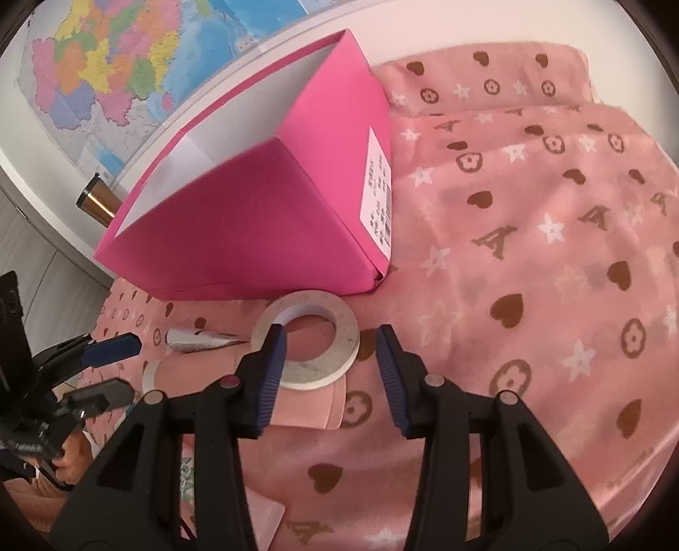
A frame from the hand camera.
Which is nearer in depth, the spot at (444, 190) or the spot at (280, 439)?
A. the spot at (444, 190)
B. the spot at (280, 439)
-> B. the spot at (280, 439)
Which is nearer in depth, the spot at (159, 333) or the spot at (458, 356)?
A. the spot at (159, 333)
B. the spot at (458, 356)
-> B. the spot at (458, 356)
Which is nearer in depth, the spot at (465, 337) or the spot at (360, 129)?
A. the spot at (465, 337)
B. the spot at (360, 129)
-> A. the spot at (465, 337)
